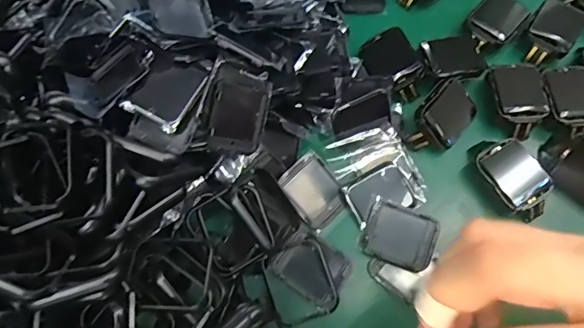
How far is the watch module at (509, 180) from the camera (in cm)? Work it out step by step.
Opposite edges: (488, 145), (542, 214)
True size ~ 5.3 cm
Size in the image = sqrt((542 - 488)**2 + (214 - 145)**2) = 88 px
Focal length ~ 450 px
Depth = focal length * true size / size in the image = 450 * 5.3 / 88 = 27.1 cm
